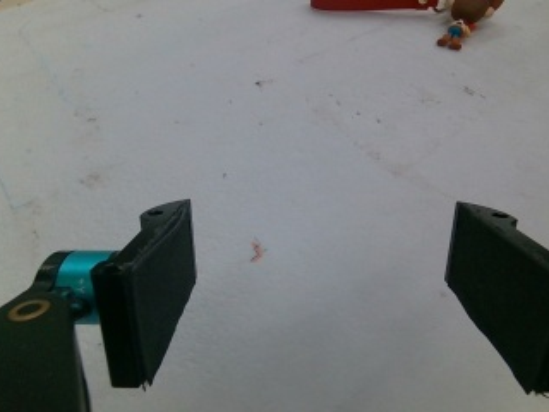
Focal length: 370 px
nearer to lens (the figurine at (464, 19) / the surface at (434, 103)) ... surface at (434, 103)
the surface at (314, 162) camera distance (cm) ... 21.9
nearer the camera, the surface at (172, 139) or the surface at (199, 220) ... surface at (199, 220)
camera range to the surface at (151, 76) (cm) ... 28.4
farther object (the surface at (510, 127) | the surface at (203, 393)) ... surface at (510, 127)
direct distance the surface at (510, 127)–the figurine at (464, 19) (cm) ... 12.9
